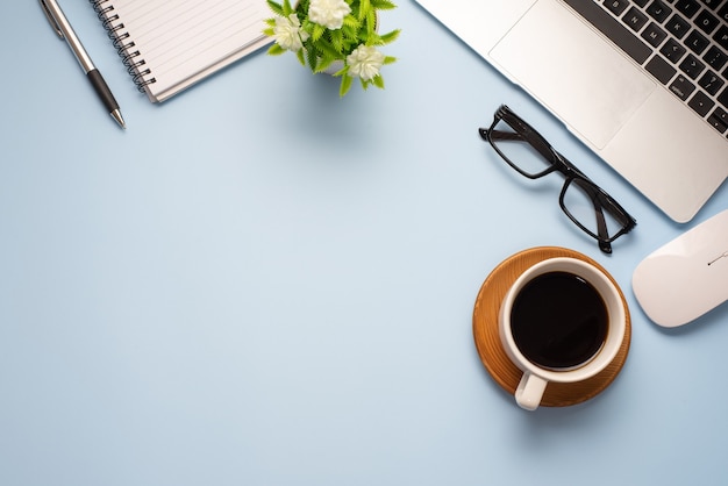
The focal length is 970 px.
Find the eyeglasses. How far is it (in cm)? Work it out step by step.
Position in the image: (575, 185)
Endpoints: (493, 119), (621, 235)
Span in pixels = sqrt((621 - 493)**2 + (235 - 119)**2) = 173 px
Actual span ~ 13.3 cm
Distance from the camera = focal length * actual span / span in pixels = 970 * 13.3 / 173 = 74.6 cm
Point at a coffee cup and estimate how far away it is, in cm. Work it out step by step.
Position in the image: (561, 324)
Endpoints: (519, 405), (592, 265)
Span in pixels = sqrt((592 - 519)**2 + (405 - 265)**2) = 158 px
Actual span ~ 11.2 cm
Distance from the camera = focal length * actual span / span in pixels = 970 * 11.2 / 158 = 68.8 cm
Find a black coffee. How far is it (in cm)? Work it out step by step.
Position in the image: (558, 320)
Endpoints: (511, 312), (606, 329)
Span in pixels = sqrt((606 - 511)**2 + (329 - 312)**2) = 97 px
Actual span ~ 6.9 cm
Distance from the camera = focal length * actual span / span in pixels = 970 * 6.9 / 97 = 69.0 cm
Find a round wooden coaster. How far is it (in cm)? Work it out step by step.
Position in the image: (493, 337)
Endpoints: (489, 276), (589, 398)
Span in pixels = sqrt((589 - 489)**2 + (398 - 276)**2) = 158 px
Actual span ~ 11.7 cm
Distance from the camera = focal length * actual span / span in pixels = 970 * 11.7 / 158 = 71.8 cm
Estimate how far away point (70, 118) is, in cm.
75.1
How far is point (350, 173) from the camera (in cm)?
74.5
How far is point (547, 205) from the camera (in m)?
0.748
